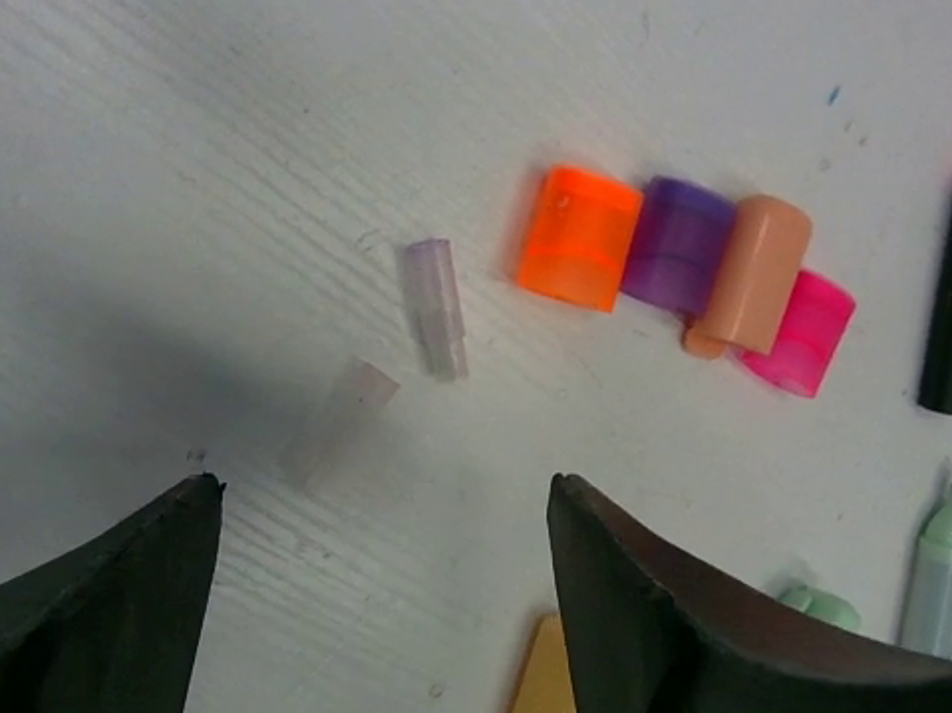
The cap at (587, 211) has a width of 24 millimetres.
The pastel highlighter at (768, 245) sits 200 millimetres from the camera.
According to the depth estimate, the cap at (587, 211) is 183 millimetres from the camera.
